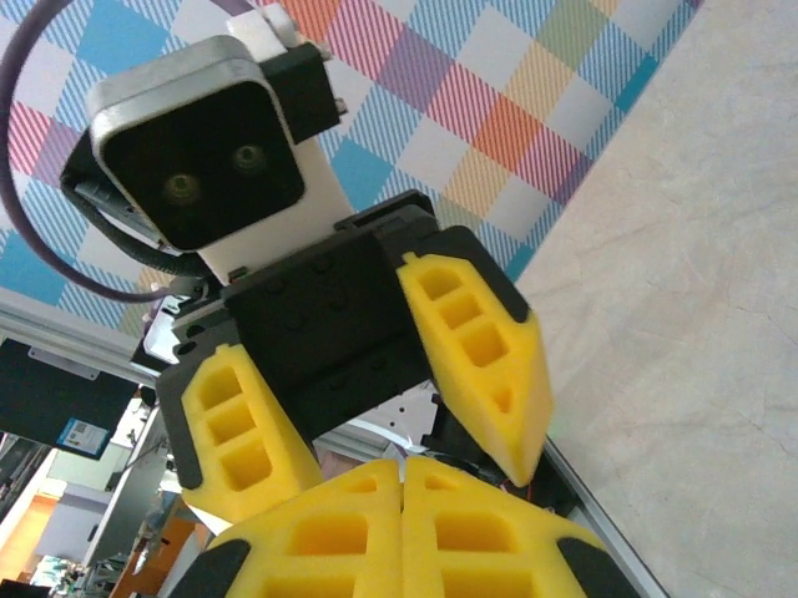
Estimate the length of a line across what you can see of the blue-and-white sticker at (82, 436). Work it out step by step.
True size ≈ 6.6 cm
Endpoints: (64, 430), (102, 444)
Size in pixels = √((102 − 64)² + (444 − 430)²) = 40 px
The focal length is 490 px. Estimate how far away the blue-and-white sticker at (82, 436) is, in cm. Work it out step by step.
Distance = focal length × true size ÷ size in pixels = 490 × 6.6 ÷ 40 = 80.8 cm
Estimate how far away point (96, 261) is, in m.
0.721
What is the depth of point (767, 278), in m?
0.435
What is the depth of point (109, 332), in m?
0.767
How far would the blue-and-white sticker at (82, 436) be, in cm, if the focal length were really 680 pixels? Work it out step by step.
Distance = focal length × true size ÷ size in pixels = 680 × 6.6 ÷ 40 = 112.2 cm
